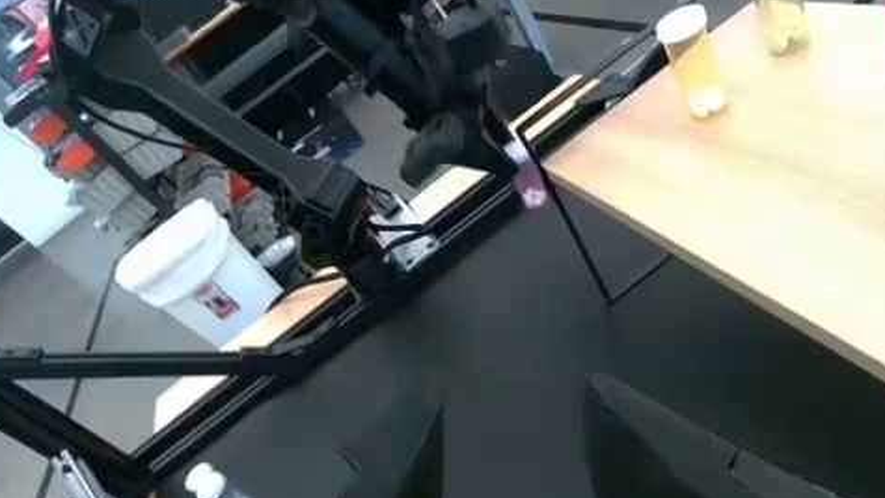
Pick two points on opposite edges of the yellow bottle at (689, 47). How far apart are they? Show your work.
Real size ≈ 6.5 cm
Edge pixels: (676, 8), (711, 114)
Size in pixels = √((711 − 676)² + (114 − 8)²) = 112 px
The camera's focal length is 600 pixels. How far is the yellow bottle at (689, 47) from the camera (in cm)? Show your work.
Distance = focal length × real size / size in pixels = 600 × 6.5 / 112 = 34.8 cm
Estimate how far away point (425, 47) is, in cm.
45.7
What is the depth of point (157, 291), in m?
2.220
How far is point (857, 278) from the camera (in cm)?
23.7
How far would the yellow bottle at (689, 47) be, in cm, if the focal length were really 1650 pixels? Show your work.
Distance = focal length × real size / size in pixels = 1650 × 6.5 / 112 = 95.8 cm
